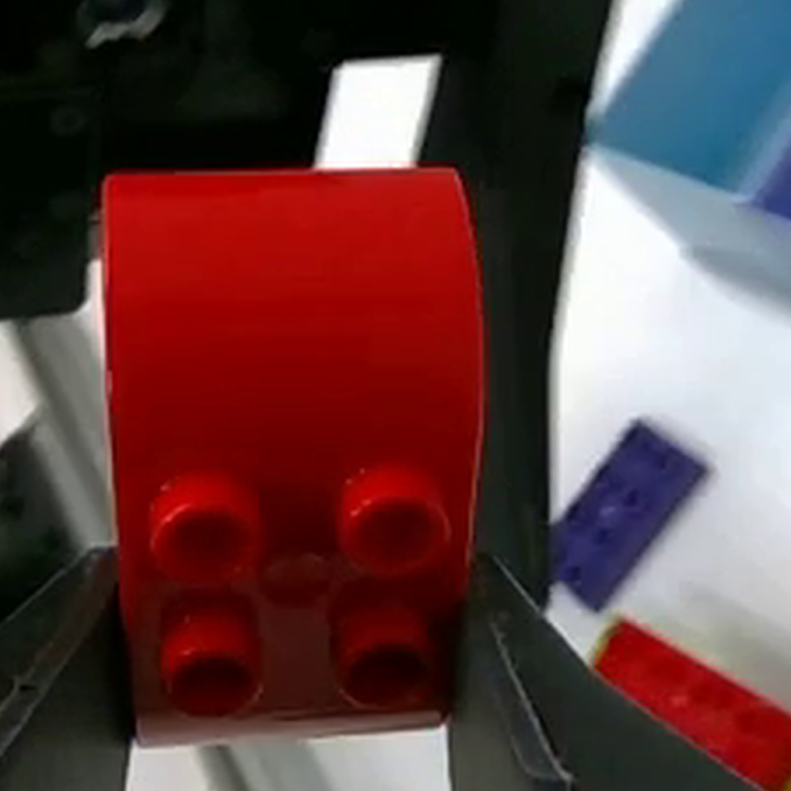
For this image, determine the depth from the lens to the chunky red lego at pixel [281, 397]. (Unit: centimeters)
Maybe 11.5 centimeters.
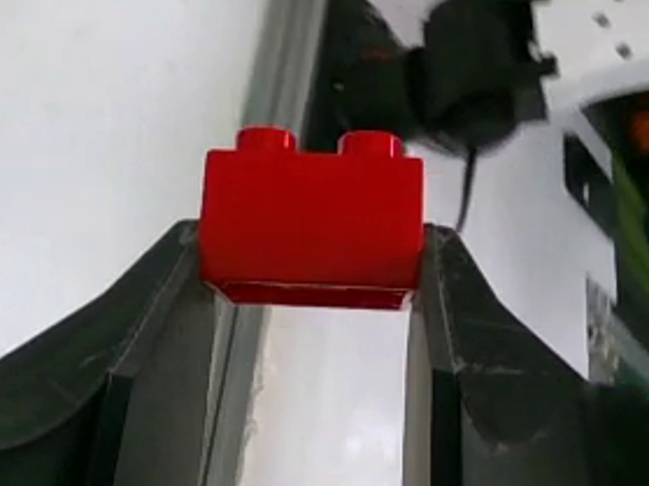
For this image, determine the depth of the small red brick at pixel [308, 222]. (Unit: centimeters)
Maybe 12.9 centimeters.
